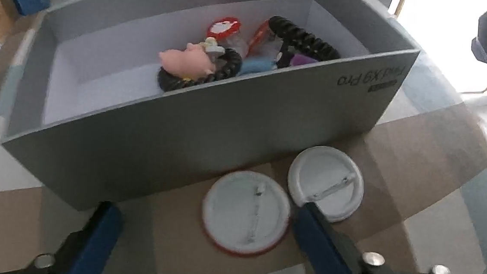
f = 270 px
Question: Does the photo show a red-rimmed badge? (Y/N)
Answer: Y.

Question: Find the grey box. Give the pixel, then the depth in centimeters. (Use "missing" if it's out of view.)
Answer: (208, 141), 10 cm

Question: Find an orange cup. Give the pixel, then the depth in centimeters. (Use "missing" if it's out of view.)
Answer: missing

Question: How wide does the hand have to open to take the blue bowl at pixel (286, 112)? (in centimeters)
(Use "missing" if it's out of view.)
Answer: missing

